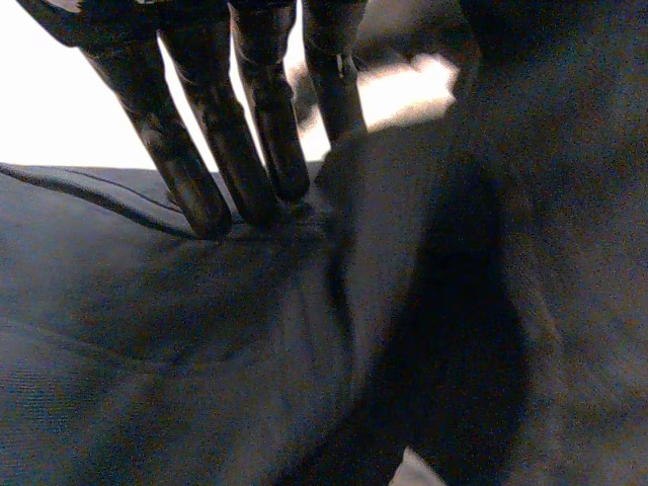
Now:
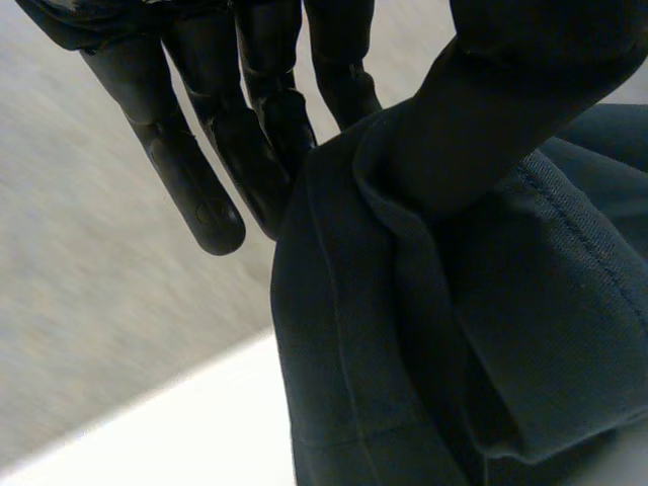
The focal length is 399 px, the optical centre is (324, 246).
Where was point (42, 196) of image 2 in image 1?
out of view
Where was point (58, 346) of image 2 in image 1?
out of view
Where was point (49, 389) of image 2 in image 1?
out of view
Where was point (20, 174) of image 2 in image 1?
out of view
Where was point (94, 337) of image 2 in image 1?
out of view
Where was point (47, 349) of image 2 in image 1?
out of view
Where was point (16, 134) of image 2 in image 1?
out of view
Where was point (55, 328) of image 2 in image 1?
out of view
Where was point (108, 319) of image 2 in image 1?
out of view
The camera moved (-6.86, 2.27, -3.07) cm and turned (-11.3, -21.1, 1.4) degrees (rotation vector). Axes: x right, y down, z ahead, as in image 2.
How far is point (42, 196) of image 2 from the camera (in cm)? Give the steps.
In image 1: out of view, so can't triangulate
Depth by eye ≈ 56.0 cm
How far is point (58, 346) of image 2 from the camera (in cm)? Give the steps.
In image 1: out of view, so can't triangulate
Depth by eye ≈ 58.2 cm
